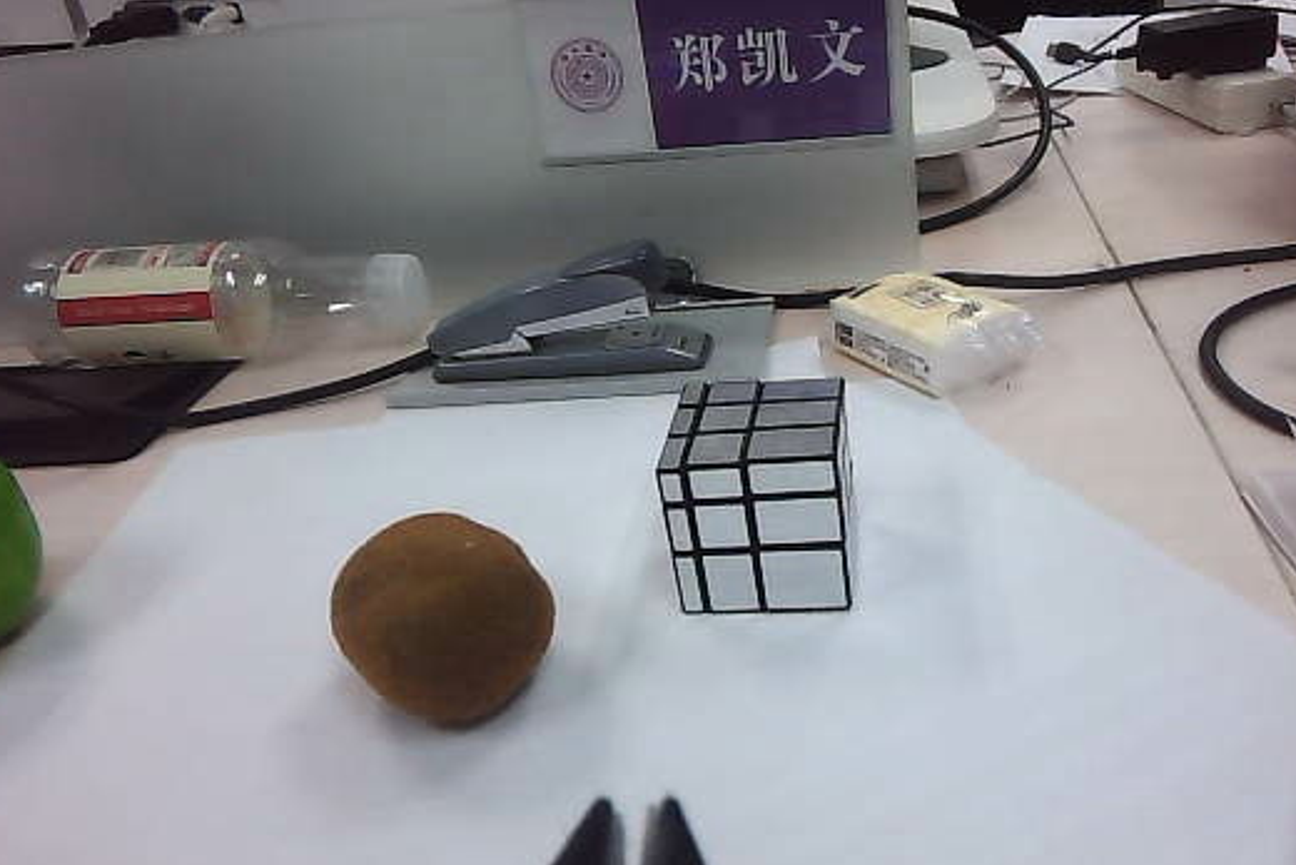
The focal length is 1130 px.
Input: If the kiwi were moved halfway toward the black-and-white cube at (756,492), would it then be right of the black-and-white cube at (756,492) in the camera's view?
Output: no
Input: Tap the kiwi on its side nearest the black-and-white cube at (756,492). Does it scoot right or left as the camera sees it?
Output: left
